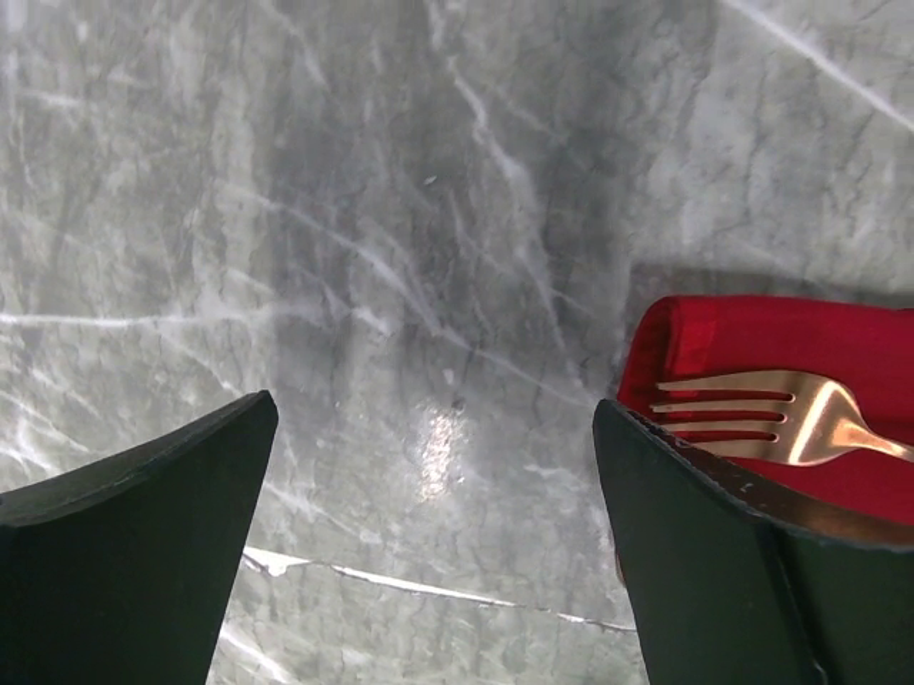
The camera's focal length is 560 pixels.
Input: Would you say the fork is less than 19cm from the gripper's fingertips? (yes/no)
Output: yes
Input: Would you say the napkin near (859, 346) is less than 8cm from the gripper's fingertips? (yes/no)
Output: no
